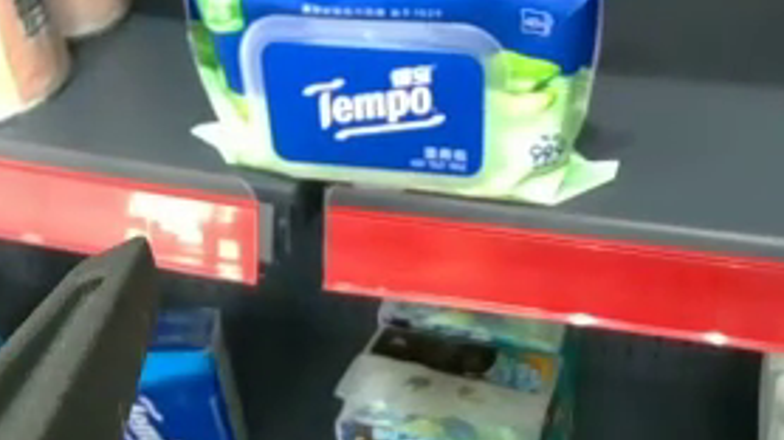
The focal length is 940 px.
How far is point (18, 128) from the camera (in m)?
0.465
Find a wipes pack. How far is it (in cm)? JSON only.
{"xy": [399, 77], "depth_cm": 38.2}
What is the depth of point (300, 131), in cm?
40.4
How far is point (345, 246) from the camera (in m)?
0.426
